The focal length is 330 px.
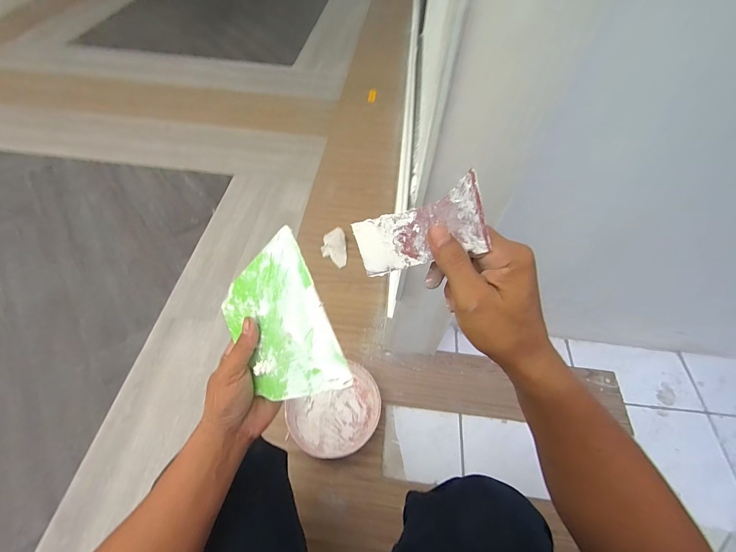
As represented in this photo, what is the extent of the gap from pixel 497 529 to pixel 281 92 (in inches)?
71.21

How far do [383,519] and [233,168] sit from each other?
1.188 m

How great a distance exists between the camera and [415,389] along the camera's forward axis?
0.808 metres

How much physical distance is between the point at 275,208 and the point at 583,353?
1.020 m

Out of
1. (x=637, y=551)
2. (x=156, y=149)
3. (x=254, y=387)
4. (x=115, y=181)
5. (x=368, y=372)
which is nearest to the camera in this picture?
(x=637, y=551)

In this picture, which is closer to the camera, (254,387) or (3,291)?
(254,387)

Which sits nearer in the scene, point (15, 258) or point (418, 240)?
point (418, 240)

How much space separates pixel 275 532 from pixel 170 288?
73.7 centimetres

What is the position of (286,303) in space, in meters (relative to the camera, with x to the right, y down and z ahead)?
(-0.087, 0.029, 0.350)

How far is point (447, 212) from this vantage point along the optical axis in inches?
10.10

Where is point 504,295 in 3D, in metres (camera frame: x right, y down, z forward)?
(0.098, 0.014, 0.238)

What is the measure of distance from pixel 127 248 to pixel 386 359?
2.769ft

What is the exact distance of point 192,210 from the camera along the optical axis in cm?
110.4

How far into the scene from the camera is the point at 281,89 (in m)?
1.633

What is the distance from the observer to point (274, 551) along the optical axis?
40.5 centimetres

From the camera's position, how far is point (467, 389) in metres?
0.803

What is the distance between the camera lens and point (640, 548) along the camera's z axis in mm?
255

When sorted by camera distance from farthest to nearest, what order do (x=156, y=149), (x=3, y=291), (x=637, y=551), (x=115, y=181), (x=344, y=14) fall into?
(x=344, y=14) → (x=156, y=149) → (x=115, y=181) → (x=3, y=291) → (x=637, y=551)

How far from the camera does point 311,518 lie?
65.8 cm

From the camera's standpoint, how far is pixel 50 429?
0.720 metres

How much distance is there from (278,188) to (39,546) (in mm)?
1030

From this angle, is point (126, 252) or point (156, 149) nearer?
point (126, 252)

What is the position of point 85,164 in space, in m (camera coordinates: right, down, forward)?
(-1.043, -0.412, 1.219)
